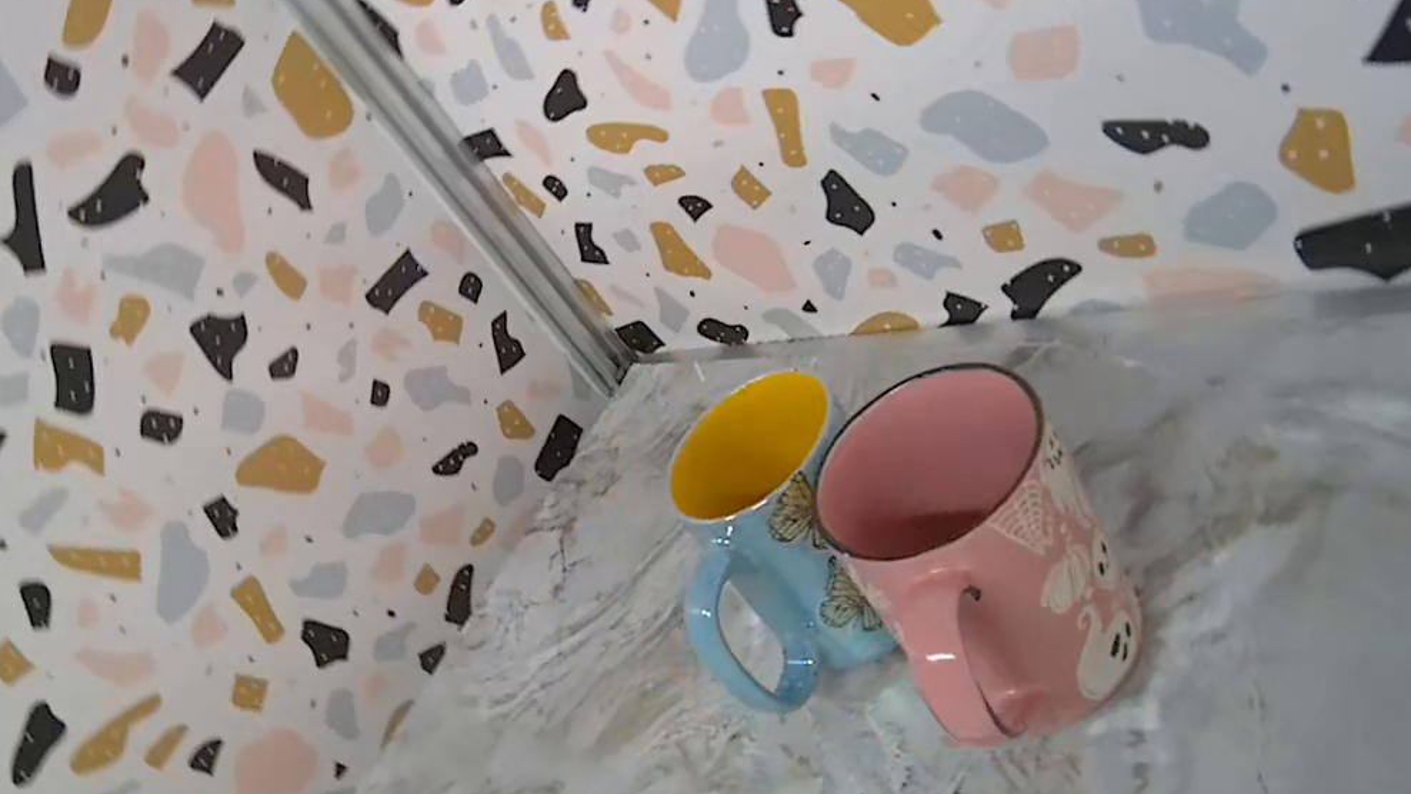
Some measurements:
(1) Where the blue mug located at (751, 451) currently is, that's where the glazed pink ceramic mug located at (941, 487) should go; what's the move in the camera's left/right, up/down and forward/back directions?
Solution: 60 mm left, 20 mm up and 83 mm forward.
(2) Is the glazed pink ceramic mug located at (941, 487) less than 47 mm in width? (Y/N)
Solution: N.
